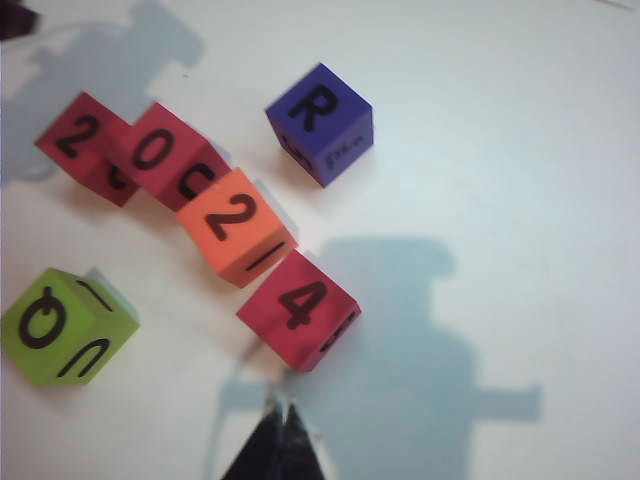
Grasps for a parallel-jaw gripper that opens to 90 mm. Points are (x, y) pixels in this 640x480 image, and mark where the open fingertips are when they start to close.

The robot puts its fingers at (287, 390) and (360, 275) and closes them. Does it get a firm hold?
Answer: Yes

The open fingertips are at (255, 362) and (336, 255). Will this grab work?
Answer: Yes

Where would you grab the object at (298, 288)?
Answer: [[262, 350], [345, 279]]

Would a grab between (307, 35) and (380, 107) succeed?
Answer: No

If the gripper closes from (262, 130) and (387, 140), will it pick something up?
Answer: Yes

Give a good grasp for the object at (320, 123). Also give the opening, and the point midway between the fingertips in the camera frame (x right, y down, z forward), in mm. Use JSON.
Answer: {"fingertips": [[284, 176], [363, 92]], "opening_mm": 84, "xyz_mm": [-1, -74, 320]}

